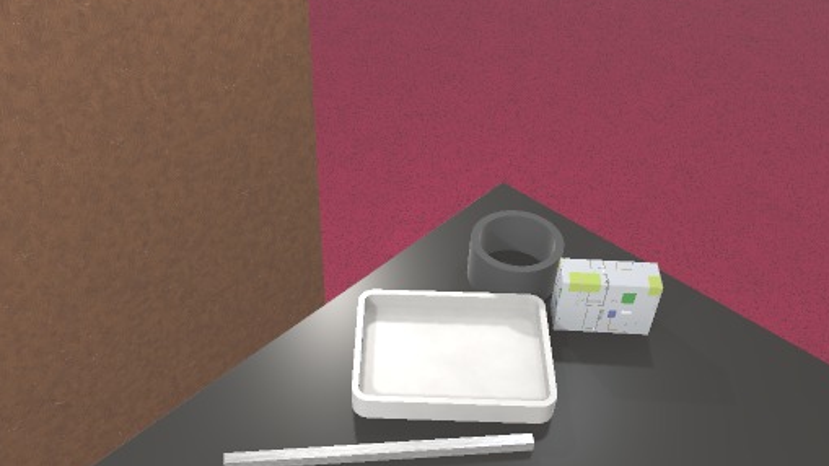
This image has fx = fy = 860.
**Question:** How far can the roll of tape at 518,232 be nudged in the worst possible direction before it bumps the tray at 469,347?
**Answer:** 0.2 in

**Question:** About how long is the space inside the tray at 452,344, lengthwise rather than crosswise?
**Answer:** 6.6 in

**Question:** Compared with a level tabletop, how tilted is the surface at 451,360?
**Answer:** 0°

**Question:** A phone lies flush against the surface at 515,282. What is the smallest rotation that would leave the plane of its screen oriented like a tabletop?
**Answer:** 90°

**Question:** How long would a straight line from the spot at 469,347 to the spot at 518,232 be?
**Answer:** 6.2 in

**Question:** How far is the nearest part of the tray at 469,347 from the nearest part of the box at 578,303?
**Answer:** 0.4 in

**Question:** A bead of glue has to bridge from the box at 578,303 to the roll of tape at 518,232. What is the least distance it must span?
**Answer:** 0.4 in

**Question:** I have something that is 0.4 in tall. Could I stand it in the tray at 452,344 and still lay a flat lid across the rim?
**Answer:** yes

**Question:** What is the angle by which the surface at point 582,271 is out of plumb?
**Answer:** 90°

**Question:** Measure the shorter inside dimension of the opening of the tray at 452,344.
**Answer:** 4.9 in

